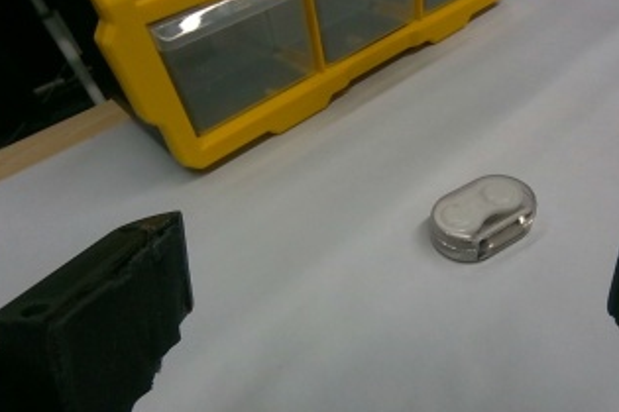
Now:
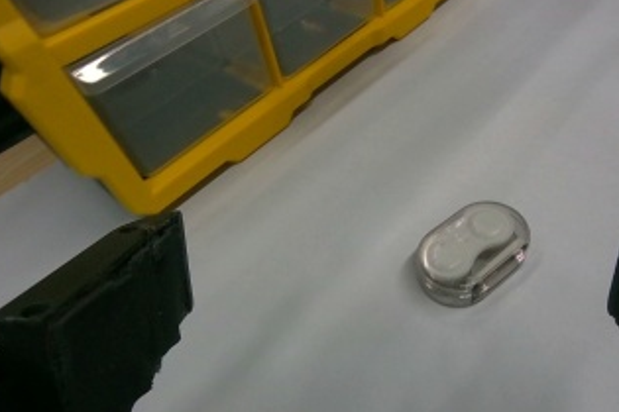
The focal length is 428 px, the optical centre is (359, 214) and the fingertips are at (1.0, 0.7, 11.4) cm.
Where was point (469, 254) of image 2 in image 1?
[478, 216]
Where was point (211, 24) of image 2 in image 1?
[270, 4]
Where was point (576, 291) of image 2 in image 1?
[578, 260]
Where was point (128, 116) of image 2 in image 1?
[189, 85]
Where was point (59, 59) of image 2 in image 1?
[145, 17]
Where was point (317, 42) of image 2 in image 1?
[358, 39]
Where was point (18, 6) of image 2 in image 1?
out of view
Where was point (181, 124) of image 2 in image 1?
[233, 93]
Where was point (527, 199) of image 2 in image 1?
[540, 179]
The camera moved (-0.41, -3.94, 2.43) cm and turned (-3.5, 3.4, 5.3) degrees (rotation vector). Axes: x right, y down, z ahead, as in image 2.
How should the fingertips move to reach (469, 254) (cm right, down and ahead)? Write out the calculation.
Match in image 1: (478, 216)
Lens distortion: small
Without the rotation = (478, 216) rotated by (3.5, -3.4, -5.3) degrees = (450, 180)
Shift in y = 180 - 254 = -74 px
Pixels from centre = 180 - 214 = -34 px
Depth = (focal length · move down - pixels from centre · move ahead) / shift = (428 · (-3.94) - (-34) · 2.43) / (-74) = (-1686.32 - (-82.62)) / (-74) = -1603.7 / (-74) = 21.7 cm
Right of the camera = (x - centre x) · depth / focal length = (469 - 359) · 21.7 / 428 = 5.6 cm
Down from the camera = (y - centre y) · depth / focal length = (254 - 214) · 21.7 / 428 = 2.0 cm
Offset = (right, down, depth) - fingertips = (5.6, 2.0, 21.7) - (1.0, 0.7, 11.4) = (4.6, 1.3, 10.3) cm
Between the fingers? no
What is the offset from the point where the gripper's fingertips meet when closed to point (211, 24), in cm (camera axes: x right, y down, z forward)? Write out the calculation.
Match in image 1: (270, 4)
Lens distortion: small
Without the rotation = (270, 4) rotated by (3.5, -3.4, -5.3) degrees = (218, -22)
Shift in y = -22 - 24 = -46 px
Pixels from centre = -22 - 214 = -236 px
Depth = (focal length · move down - pixels from centre · move ahead) / shift = (428 · (-3.94) - (-236) · 2.43) / (-46) = (-1686.32 - (-573.48)) / (-46) = -1112.84 / (-46) = 24.2 cm
Right of the camera = (x - centre x) · depth / focal length = (211 - 359) · 24.2 / 428 = -8.4 cm
Down from the camera = (y - centre y) · depth / focal length = (24 - 214) · 24.2 / 428 = -10.7 cm
Offset = (right, down, depth) - fingertips = (-8.4, -10.7, 24.2) - (1.0, 0.7, 11.4) = (-9.4, -11.4, 12.8) cm
Between the fingers? no
